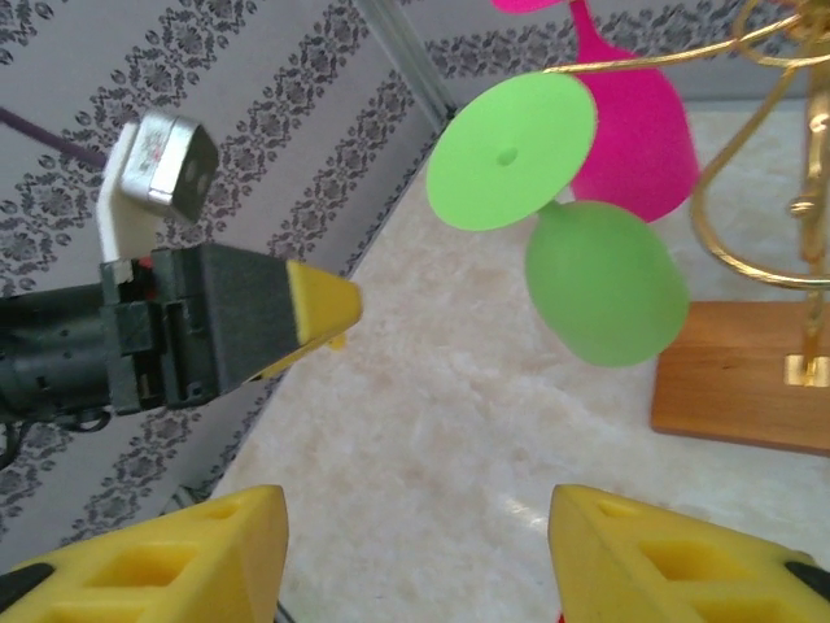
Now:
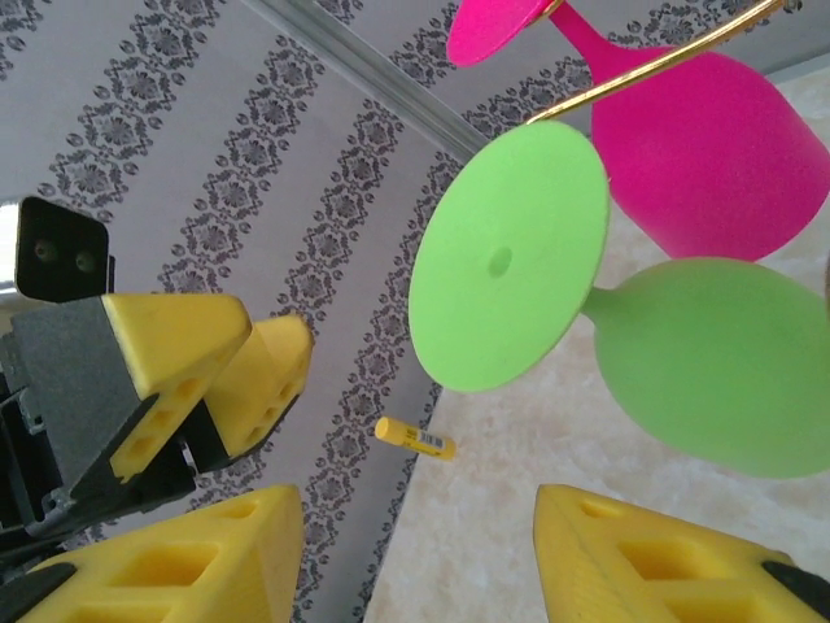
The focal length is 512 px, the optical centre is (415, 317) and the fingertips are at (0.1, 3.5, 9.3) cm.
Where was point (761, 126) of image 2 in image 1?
[674, 130]
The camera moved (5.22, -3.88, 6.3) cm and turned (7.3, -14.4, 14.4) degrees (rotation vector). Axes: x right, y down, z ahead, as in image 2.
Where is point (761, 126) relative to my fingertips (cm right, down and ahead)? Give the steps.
In image 1: (674, 130)
Lens distortion: small, but there's too little parallax to triangulate reliably
Estimated depth ≈ 21.3 cm
Right of the camera ≈ 14.6 cm
Down from the camera ≈ -8.0 cm
Offset = (right, down, depth) − fingertips = (14.6, -8.0, 21.3) − (0.1, 3.5, 9.3) = (14.5, -11.5, 12.0) cm
Between the fingers? no
